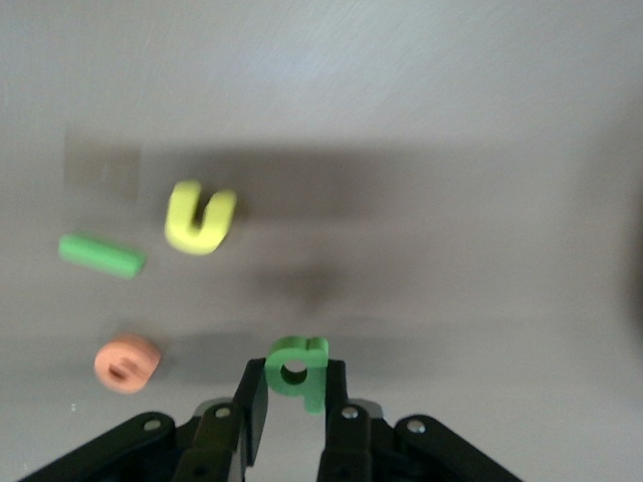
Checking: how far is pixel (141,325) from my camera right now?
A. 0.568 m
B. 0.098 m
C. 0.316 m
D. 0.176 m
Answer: D.
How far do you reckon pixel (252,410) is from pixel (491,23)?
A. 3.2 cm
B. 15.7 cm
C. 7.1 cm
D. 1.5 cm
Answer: B.
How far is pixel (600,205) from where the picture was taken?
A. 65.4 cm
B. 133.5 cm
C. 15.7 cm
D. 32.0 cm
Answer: C.
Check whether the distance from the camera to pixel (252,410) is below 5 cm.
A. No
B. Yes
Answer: A.
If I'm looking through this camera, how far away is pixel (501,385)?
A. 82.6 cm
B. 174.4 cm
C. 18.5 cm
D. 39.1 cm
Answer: C.
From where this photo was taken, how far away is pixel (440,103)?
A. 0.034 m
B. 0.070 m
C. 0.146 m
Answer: C.
